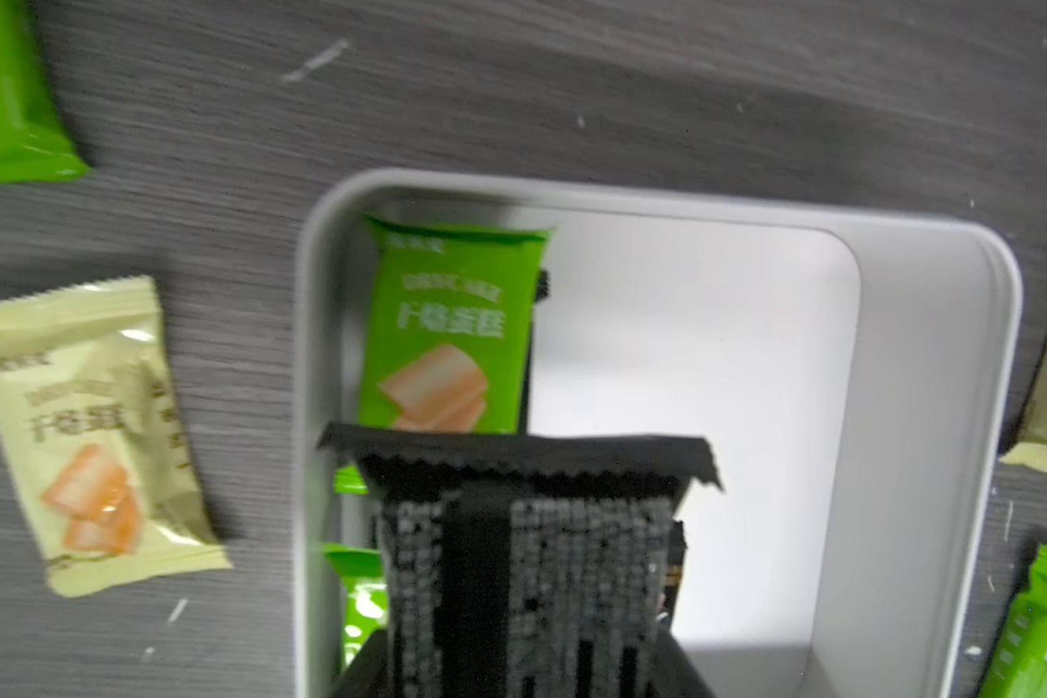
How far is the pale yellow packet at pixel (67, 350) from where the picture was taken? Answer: about 0.148m
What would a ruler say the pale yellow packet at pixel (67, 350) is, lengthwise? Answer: about 0.086m
